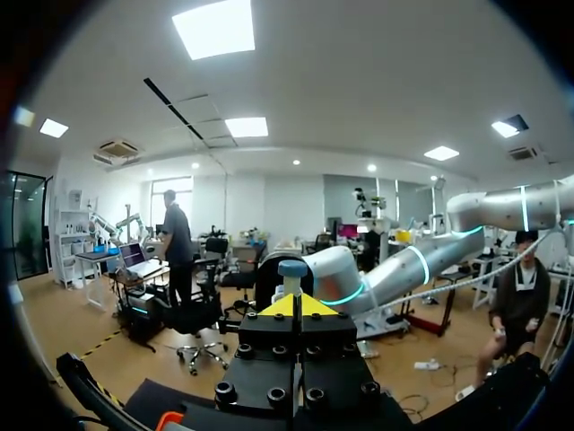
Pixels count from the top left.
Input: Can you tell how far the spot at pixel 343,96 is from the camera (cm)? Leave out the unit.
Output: 182
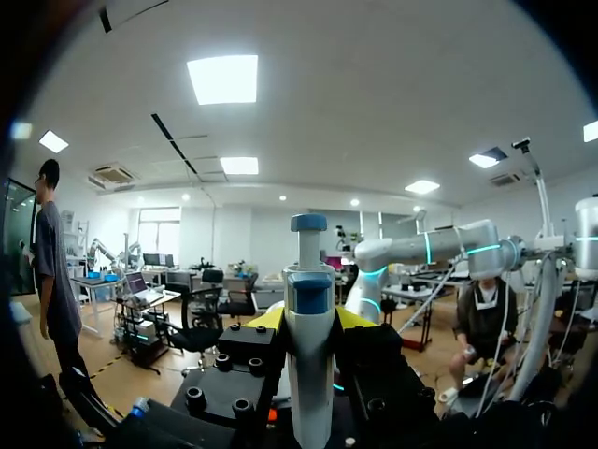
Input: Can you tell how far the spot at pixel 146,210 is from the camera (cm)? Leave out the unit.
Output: 453
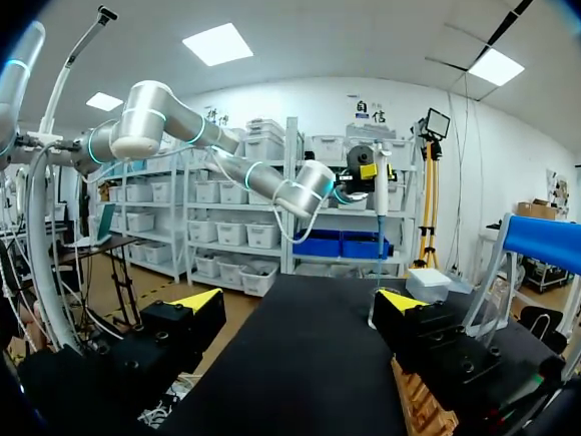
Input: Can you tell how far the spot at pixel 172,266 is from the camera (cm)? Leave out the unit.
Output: 242
